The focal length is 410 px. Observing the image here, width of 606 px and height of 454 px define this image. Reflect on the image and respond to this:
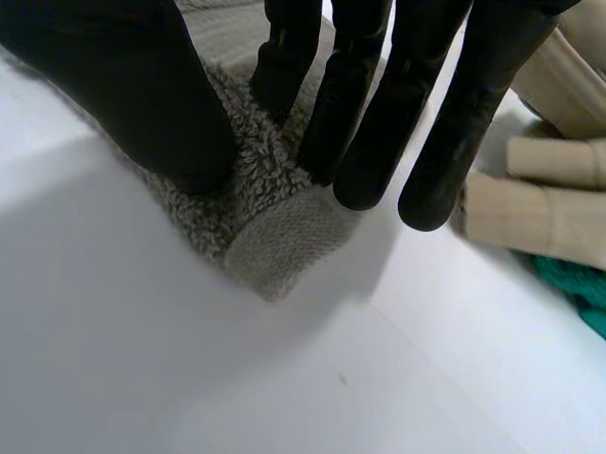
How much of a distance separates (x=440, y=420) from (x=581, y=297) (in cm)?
13.5

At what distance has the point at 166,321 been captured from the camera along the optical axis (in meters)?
0.10

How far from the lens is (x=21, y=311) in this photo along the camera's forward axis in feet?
0.28

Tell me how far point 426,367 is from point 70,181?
0.12 metres

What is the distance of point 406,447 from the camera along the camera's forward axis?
0.367 ft

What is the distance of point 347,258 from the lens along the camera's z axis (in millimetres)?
142

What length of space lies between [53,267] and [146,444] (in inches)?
1.73

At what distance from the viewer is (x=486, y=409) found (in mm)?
135

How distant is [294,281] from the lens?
0.401ft

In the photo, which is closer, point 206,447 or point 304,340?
point 206,447

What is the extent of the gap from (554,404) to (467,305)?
0.05m

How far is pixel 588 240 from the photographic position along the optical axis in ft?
0.53

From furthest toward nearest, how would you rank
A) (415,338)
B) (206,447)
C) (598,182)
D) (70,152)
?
(598,182), (415,338), (70,152), (206,447)

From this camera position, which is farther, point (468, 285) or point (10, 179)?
point (468, 285)

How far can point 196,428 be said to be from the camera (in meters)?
0.09

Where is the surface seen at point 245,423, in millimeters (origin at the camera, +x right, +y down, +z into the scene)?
(-13, 46, 94)

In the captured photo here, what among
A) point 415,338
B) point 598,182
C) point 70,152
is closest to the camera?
point 70,152

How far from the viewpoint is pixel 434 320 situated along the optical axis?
5.76 inches

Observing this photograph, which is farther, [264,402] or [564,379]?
[564,379]

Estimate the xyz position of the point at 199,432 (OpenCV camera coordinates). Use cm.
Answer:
(-2.3, 4.5, 8.8)

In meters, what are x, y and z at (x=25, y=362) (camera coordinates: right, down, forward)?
(-0.055, 0.027, 0.079)

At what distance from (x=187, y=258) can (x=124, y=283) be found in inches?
0.70

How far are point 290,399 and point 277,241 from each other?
0.145 feet
